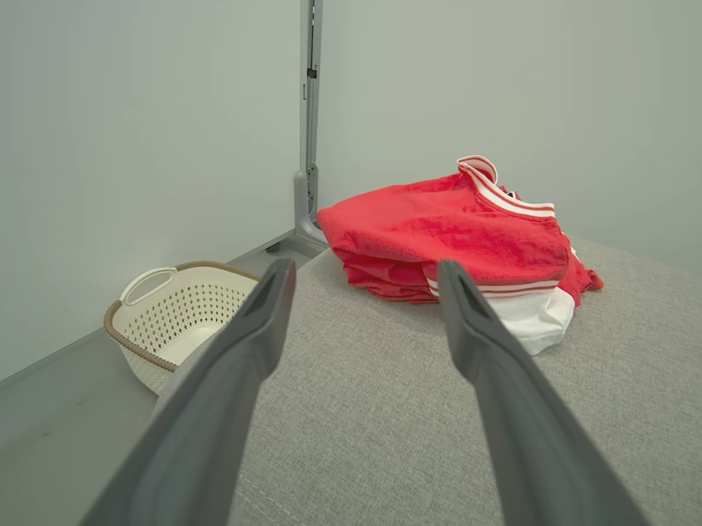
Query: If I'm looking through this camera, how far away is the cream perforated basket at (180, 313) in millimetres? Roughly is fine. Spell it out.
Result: Seven hundred twenty-three millimetres
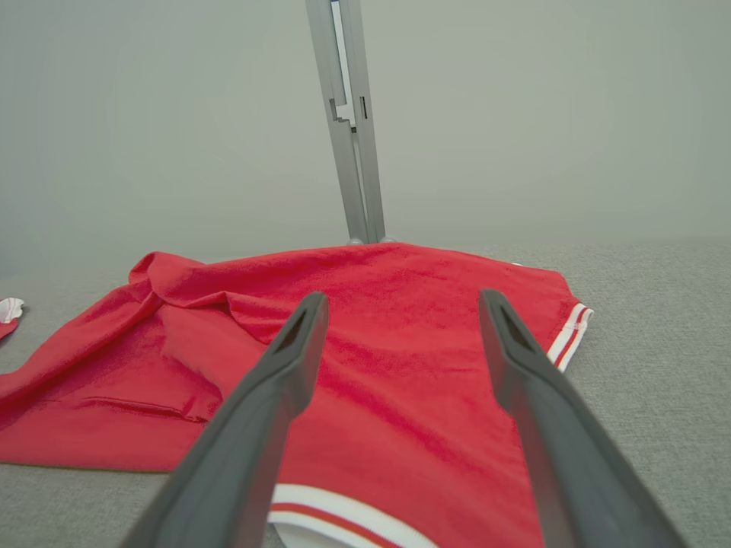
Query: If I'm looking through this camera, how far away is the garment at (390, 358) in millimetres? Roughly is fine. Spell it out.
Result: Two hundred fifty-three millimetres
